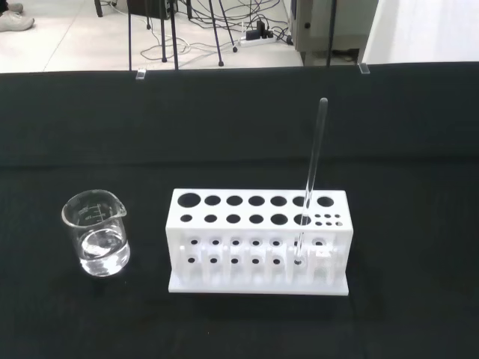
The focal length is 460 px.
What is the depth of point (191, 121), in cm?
88.5
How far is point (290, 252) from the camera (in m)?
0.564
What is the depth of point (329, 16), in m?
2.280
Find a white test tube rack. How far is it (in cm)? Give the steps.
Position in the image: (258, 239)
Opposite edges: (167, 240), (351, 242)
Size in pixels = sqrt((351 - 167)^2 + (242 - 240)^2) = 184 px
Actual size: about 22.8 cm
Depth = focal length * actual size / size in pixels = 460 * 22.8 / 184 = 57.0 cm
